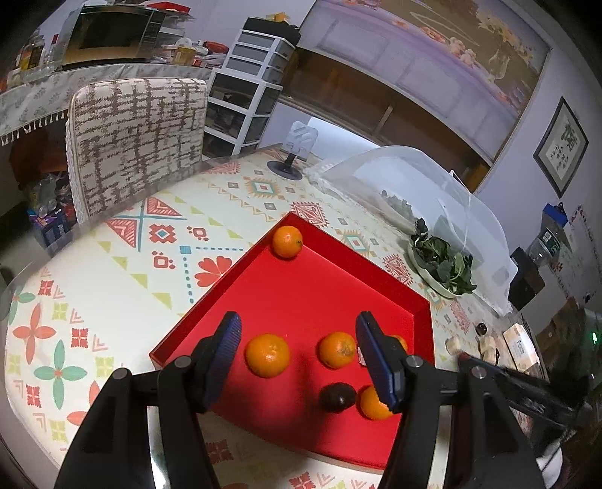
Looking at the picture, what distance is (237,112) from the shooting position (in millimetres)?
1155

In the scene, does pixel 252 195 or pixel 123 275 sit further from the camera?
pixel 252 195

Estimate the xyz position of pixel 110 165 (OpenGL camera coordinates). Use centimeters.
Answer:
(-36.5, 17.2, -30.9)

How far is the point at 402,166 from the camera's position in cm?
51.4

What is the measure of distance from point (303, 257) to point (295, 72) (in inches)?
62.92

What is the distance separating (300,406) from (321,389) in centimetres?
2.4

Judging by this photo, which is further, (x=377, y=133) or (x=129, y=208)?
(x=377, y=133)

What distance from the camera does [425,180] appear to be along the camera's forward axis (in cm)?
53.3

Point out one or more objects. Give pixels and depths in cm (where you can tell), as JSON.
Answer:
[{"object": "red tray", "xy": [320, 286], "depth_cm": 26.4}, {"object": "dark red date", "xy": [337, 397], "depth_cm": 15.1}, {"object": "clear food cover", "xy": [433, 188]}, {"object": "patterned chair", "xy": [136, 143], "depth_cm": 34.8}]

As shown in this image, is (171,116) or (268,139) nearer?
(171,116)

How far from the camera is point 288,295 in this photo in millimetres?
234

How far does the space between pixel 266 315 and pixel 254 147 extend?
146.2cm

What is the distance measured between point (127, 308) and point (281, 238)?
0.564 ft

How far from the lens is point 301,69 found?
48.20 inches

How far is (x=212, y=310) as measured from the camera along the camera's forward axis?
18.3cm

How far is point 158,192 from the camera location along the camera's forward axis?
0.853ft

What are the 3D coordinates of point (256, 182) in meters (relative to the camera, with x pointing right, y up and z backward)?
(-0.074, 0.127, -0.387)

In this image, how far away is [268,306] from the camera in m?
0.214
